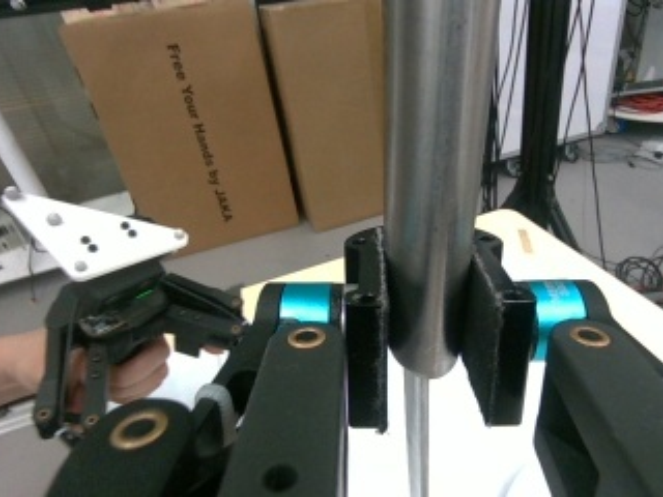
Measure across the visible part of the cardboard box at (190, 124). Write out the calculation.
True size ~ 59.7 cm
Edges: (109, 142), (271, 108)
Size in the image = sqrt((271 - 109)**2 + (142 - 108)**2) = 166 px
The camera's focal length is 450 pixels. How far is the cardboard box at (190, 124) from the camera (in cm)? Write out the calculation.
Depth = focal length * true size / size in the image = 450 * 59.7 / 166 = 161.8 cm
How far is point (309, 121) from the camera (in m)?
1.761
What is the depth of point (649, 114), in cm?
244.9
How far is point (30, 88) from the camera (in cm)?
222.6
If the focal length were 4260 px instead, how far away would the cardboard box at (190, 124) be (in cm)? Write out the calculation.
Depth = focal length * true size / size in the image = 4260 * 59.7 / 166 = 1532.1 cm
